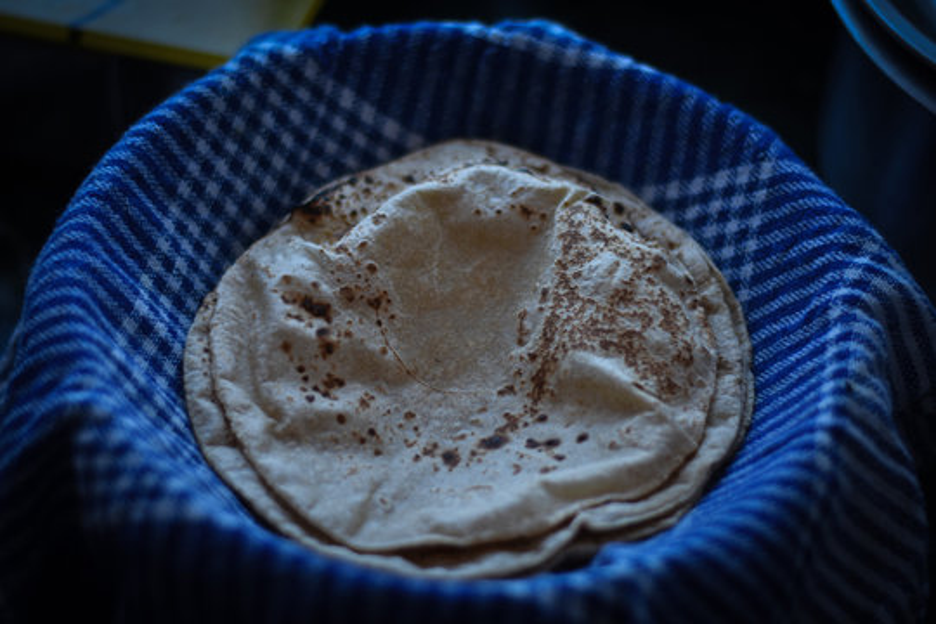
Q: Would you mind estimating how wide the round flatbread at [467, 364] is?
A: about 180 millimeters
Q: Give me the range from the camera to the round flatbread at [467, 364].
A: about 452 millimeters
